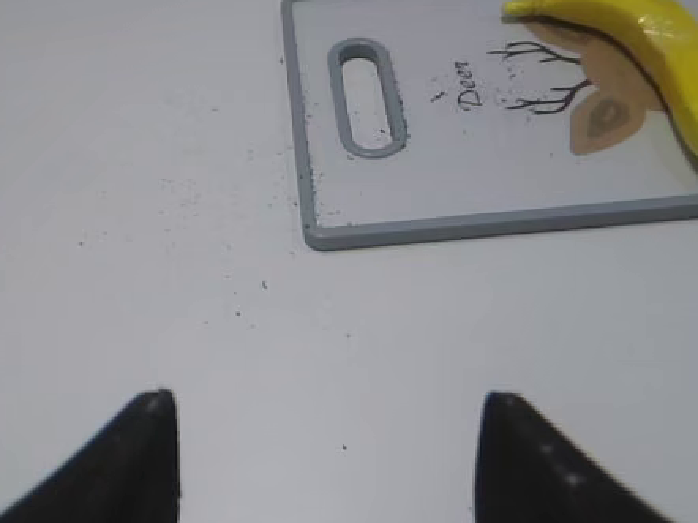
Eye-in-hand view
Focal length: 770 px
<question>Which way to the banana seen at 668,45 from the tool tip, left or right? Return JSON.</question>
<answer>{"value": "right"}</answer>
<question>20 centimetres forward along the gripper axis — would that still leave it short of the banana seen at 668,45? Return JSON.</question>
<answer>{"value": true}</answer>
